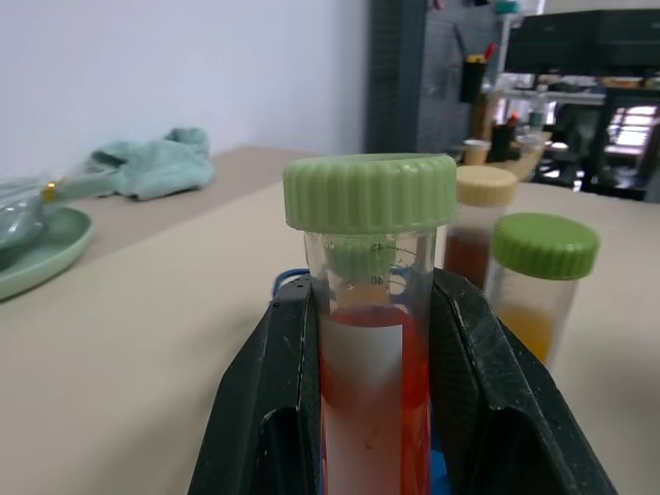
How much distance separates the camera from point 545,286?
13.6 centimetres

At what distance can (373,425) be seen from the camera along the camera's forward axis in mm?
84

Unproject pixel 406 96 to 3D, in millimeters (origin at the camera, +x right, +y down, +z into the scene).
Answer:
(201, -403, 1041)

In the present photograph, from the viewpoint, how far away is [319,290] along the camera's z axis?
84 mm

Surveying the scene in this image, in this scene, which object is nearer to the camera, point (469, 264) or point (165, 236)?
point (469, 264)

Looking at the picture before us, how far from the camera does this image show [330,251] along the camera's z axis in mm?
77

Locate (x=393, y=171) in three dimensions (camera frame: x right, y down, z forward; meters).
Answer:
(0.011, -0.013, 0.067)

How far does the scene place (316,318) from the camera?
0.09m

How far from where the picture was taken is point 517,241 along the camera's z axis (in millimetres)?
139

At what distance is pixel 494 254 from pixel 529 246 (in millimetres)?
15

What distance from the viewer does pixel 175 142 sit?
60.3 cm

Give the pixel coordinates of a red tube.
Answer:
[367,339]

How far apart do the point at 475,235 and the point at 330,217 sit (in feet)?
0.50

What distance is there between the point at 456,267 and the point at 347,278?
0.502ft

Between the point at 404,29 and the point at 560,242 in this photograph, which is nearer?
the point at 560,242

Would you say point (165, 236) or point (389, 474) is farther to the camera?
point (165, 236)

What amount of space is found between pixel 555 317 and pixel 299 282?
10.0 centimetres

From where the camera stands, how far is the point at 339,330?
8.1 centimetres
